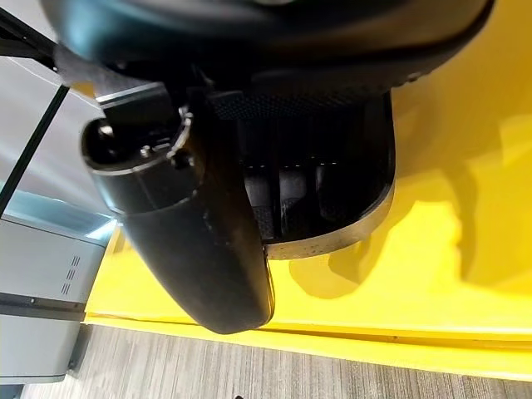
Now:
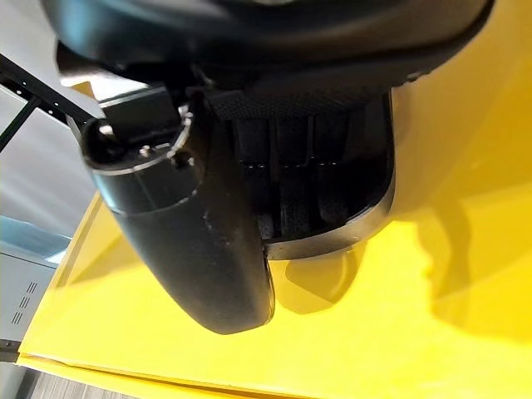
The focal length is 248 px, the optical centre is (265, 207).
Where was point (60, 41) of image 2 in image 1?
on the gripper
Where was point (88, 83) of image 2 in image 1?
on the gripper
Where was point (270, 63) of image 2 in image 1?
on the gripper
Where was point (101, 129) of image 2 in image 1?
on the gripper
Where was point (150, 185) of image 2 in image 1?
on the gripper
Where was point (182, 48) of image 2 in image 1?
on the gripper
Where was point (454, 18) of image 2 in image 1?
on the gripper
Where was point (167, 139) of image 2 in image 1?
on the gripper
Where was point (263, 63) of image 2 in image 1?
on the gripper
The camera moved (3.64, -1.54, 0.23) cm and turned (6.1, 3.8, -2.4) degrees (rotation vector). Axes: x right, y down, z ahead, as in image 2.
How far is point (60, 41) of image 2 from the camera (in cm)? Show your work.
In image 1: it moves with the camera, so can't triangulate
Estimated depth ≈ 4.7 cm
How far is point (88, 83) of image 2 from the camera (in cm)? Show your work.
In image 1: it moves with the camera, so can't triangulate
Estimated depth ≈ 5.0 cm
